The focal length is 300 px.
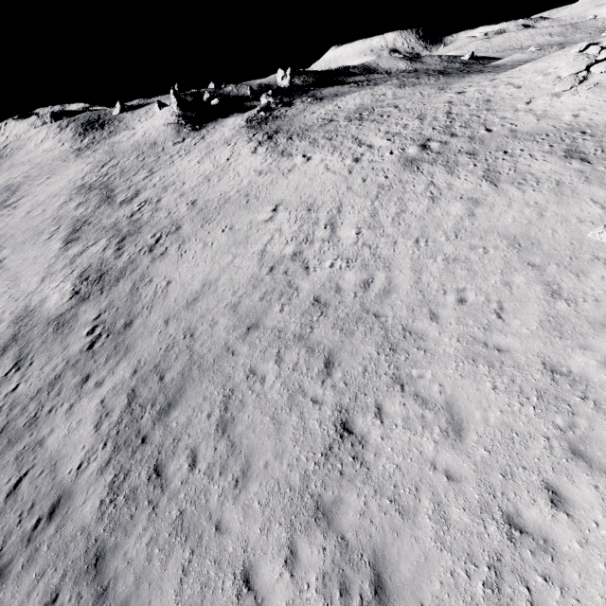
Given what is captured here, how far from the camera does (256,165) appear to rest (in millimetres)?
27297

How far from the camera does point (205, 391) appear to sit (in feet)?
36.3

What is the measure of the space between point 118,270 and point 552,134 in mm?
26415

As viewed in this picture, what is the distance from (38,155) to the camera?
58.6 m

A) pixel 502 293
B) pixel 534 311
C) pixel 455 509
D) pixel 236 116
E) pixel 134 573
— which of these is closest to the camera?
pixel 455 509

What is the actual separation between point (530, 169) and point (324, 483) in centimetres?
1737

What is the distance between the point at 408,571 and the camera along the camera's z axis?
20.3ft

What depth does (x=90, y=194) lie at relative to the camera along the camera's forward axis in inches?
1292

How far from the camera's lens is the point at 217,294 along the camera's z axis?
1516cm

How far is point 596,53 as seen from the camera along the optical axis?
1938cm

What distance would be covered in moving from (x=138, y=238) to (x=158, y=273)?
234 inches

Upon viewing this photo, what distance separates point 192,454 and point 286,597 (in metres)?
4.48

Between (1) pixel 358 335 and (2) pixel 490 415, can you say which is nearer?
(2) pixel 490 415

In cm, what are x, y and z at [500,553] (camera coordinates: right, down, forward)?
(394, 500, 605)

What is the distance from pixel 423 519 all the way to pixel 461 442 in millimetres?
2077

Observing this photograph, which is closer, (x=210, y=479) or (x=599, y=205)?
(x=210, y=479)

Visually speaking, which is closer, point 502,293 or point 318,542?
point 318,542

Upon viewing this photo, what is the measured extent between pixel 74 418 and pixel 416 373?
12.4 meters

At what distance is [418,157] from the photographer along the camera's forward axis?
1977cm

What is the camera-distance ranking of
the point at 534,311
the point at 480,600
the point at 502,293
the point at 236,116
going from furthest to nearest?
the point at 236,116 > the point at 502,293 > the point at 534,311 > the point at 480,600

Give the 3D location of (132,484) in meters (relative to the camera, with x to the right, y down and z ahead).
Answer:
(-5.05, 5.36, 8.96)

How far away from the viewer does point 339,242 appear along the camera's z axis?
1584 centimetres

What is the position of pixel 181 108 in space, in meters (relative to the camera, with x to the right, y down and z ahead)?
(-19.34, -30.93, 48.16)
